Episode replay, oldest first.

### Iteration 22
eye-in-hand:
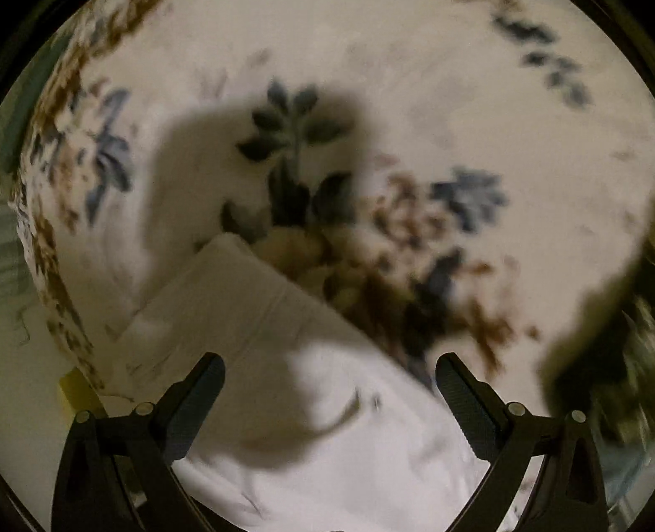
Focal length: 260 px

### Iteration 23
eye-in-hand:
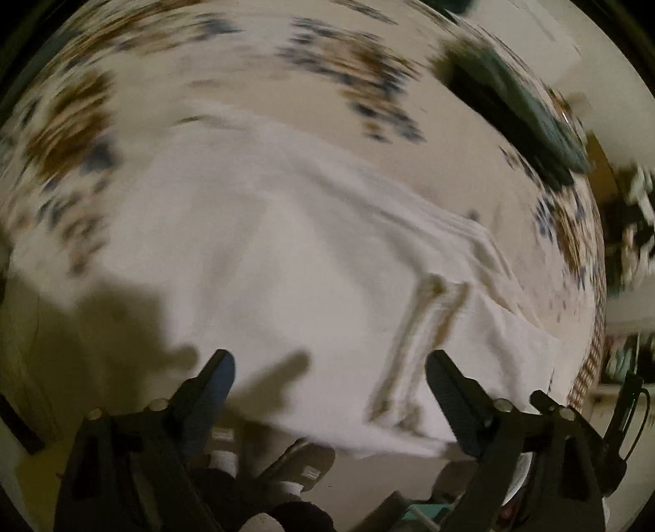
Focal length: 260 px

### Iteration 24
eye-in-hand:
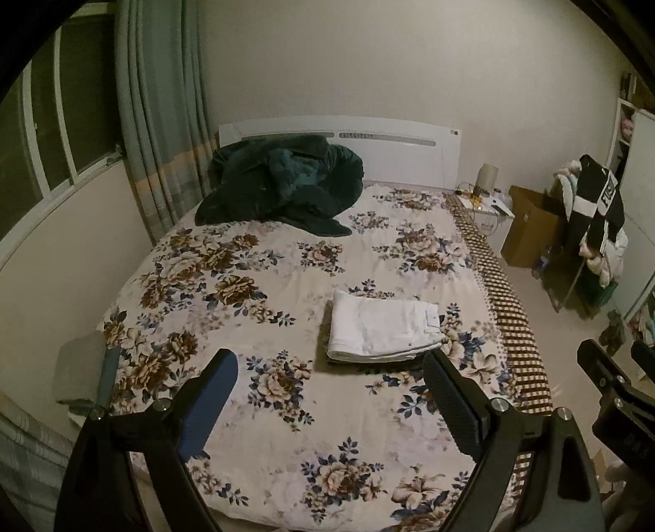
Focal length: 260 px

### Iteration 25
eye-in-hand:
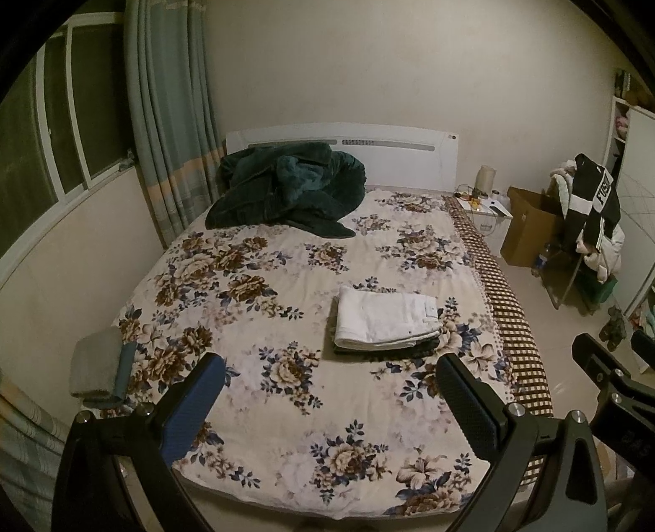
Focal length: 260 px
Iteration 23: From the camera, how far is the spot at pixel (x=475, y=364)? I'd say 9.4 inches.
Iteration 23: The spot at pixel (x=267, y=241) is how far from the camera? That's 7.7 inches.
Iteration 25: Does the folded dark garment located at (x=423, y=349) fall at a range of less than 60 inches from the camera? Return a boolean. True
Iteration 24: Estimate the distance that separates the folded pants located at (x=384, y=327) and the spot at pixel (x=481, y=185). I'd say 64.6 inches.
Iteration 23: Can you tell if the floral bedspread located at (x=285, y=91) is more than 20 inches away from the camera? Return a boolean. False
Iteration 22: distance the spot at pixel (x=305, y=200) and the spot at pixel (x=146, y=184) Around 2.9 inches, point to point.
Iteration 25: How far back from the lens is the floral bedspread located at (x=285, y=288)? I'd estimate 36.9 inches.
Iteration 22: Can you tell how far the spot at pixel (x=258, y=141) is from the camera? About 3.2 inches.
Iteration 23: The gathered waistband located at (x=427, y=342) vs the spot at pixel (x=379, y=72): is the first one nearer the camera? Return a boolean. True
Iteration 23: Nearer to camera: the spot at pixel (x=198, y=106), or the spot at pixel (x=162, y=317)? The spot at pixel (x=162, y=317), it seems.
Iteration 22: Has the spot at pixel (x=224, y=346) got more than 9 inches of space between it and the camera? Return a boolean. False
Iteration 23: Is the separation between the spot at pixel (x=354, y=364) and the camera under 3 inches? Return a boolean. False
